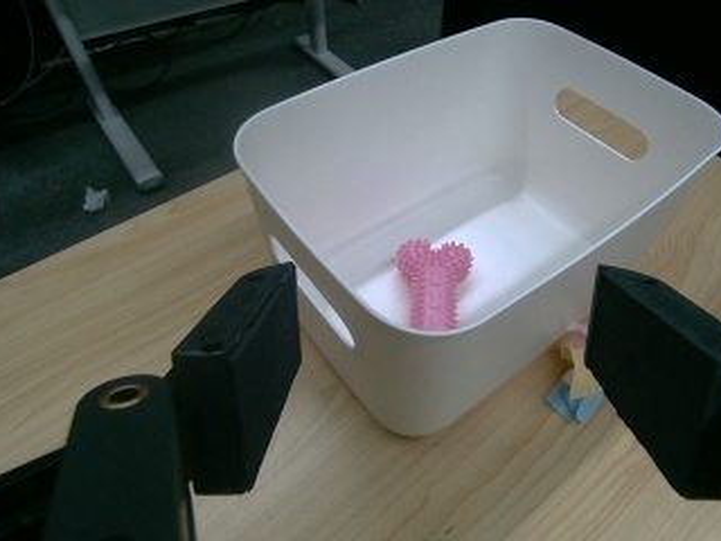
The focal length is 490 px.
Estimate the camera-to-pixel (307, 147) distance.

12.4 inches

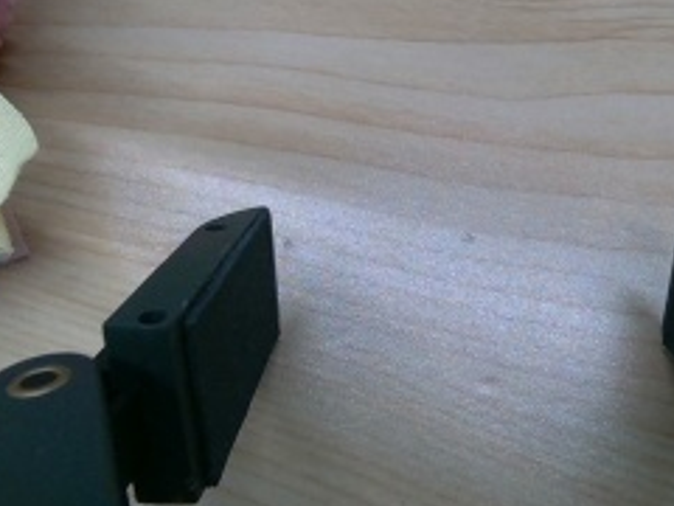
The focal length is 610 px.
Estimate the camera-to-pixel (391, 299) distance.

4.2 inches

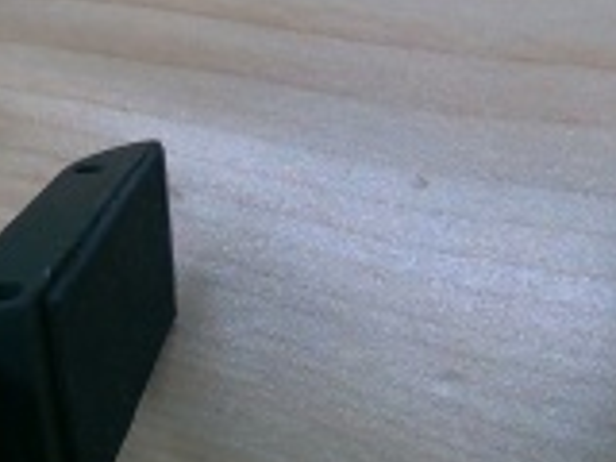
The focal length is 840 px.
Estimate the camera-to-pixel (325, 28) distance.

4.8 inches

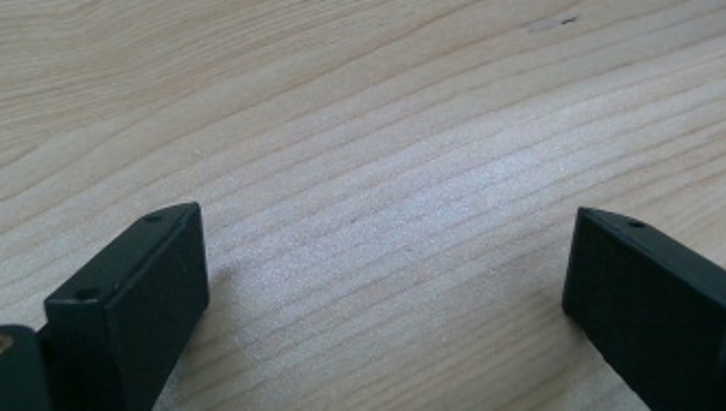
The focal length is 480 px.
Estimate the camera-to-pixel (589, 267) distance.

3.4 inches

